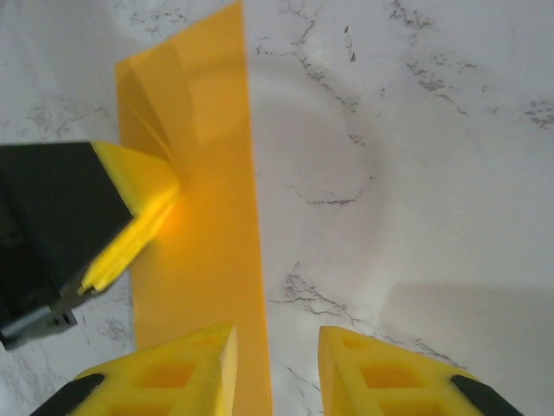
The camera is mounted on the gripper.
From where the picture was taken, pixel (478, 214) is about 9.7 cm away.
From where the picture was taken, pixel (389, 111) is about 11.0 cm away.
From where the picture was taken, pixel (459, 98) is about 9.8 cm away.
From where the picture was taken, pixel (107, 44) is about 20.5 cm away.
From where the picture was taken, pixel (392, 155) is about 11.0 cm away.
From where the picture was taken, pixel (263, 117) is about 13.9 cm away.
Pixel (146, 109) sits 18.6 cm from the camera.
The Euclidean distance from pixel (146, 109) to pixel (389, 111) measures 13.4 cm.
